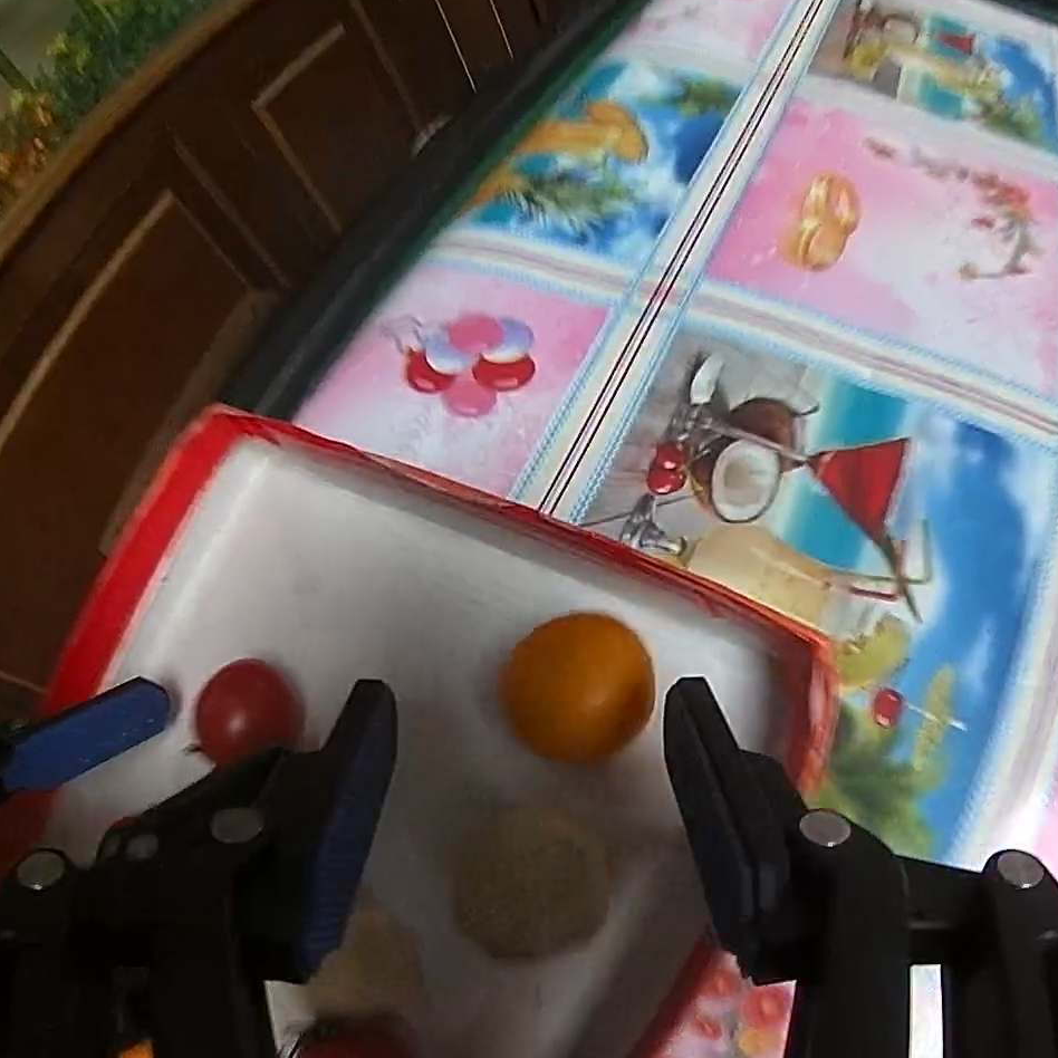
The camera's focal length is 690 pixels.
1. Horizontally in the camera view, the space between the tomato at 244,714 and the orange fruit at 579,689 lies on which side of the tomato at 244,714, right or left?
right
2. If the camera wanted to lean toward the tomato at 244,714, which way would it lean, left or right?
left
